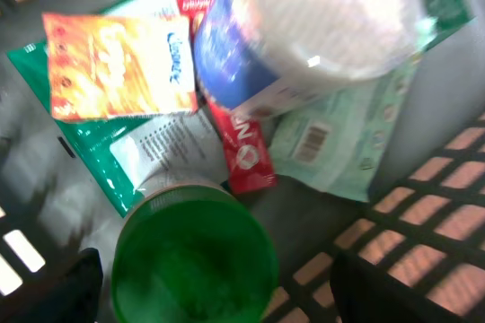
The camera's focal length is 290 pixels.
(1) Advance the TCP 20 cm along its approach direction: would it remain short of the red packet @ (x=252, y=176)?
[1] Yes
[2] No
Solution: 2
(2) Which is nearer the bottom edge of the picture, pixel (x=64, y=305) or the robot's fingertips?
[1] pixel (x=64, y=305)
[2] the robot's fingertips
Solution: 1
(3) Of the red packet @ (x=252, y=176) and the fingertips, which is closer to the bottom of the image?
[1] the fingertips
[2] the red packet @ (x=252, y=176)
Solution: 1
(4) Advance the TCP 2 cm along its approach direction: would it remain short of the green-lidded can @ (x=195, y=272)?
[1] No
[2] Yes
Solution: 1
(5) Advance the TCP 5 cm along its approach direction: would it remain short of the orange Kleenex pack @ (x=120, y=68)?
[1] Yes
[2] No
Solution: 1
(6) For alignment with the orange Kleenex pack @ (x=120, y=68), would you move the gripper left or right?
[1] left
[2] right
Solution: 1
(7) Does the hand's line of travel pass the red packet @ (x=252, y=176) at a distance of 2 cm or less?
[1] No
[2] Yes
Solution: 1
